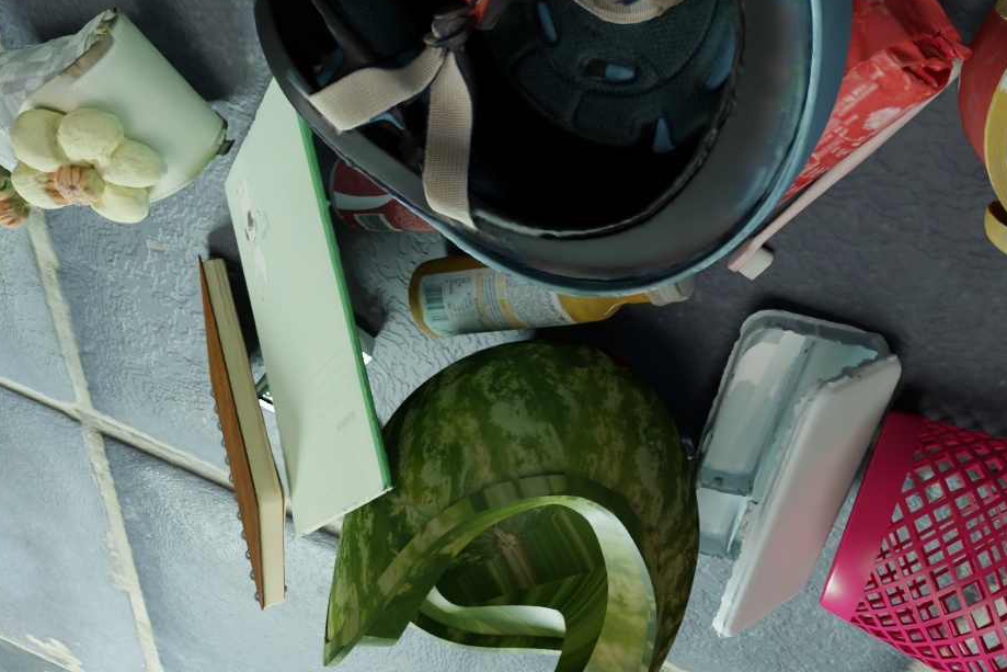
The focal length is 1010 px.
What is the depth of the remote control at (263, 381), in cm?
79.7
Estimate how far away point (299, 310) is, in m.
0.599
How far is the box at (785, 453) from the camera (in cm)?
61.0
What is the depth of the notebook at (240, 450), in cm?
75.6
